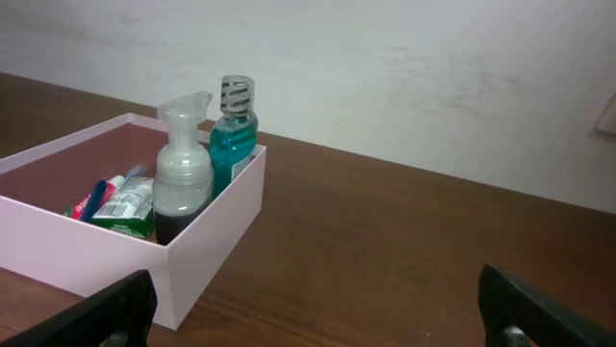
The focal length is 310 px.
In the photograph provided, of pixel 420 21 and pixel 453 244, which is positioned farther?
pixel 420 21

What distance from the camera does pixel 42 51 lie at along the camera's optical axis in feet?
2.28

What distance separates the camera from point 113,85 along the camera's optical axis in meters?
0.69

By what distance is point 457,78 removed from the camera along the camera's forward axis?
523mm

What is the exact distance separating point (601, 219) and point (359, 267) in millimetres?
487

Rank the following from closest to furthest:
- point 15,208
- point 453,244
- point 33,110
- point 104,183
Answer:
point 15,208 < point 104,183 < point 453,244 < point 33,110

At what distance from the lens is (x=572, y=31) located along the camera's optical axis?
460 millimetres

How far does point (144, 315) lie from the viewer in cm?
8.9

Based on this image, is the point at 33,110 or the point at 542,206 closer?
the point at 542,206

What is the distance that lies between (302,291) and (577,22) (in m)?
0.54

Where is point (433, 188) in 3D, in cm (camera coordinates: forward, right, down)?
(54.3, 22.4, 2.8)

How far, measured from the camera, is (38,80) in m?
0.73

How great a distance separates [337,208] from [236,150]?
0.19 metres

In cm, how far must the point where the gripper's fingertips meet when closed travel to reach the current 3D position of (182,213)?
17.6

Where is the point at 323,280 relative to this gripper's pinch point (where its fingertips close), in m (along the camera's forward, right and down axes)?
(0.231, 0.020, 0.078)

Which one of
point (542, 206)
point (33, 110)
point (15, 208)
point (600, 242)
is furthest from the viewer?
point (33, 110)

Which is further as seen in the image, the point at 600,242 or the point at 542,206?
the point at 542,206

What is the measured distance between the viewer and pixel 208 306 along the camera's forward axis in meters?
0.28

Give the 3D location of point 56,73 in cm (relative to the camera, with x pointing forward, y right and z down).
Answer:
(71.2, -57.4, -22.7)

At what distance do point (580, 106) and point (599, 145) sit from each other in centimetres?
7.9

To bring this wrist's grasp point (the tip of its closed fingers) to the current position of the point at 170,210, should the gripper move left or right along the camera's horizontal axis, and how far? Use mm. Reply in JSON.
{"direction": "left", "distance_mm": 103}

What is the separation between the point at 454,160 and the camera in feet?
1.92

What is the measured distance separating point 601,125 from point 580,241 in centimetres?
19.4

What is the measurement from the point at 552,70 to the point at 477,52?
4.62 inches

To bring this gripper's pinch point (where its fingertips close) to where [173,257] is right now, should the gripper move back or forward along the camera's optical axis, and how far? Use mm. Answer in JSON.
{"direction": "forward", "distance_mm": 126}

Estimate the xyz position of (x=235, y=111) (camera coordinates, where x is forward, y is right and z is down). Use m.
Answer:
(0.301, -0.067, -0.059)

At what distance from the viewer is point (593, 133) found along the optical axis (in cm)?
51.2
